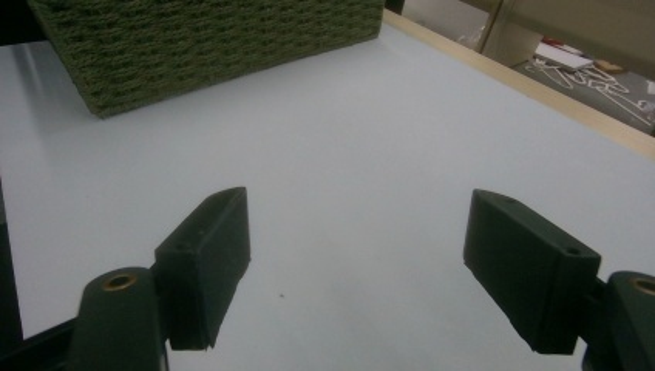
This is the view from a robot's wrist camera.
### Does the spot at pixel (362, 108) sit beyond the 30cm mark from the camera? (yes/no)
yes

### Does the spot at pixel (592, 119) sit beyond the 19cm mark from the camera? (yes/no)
yes

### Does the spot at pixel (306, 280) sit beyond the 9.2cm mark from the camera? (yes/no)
yes

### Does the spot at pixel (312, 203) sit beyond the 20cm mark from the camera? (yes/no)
yes

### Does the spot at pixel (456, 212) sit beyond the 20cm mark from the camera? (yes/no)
yes

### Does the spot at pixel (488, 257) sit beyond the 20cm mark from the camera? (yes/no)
no

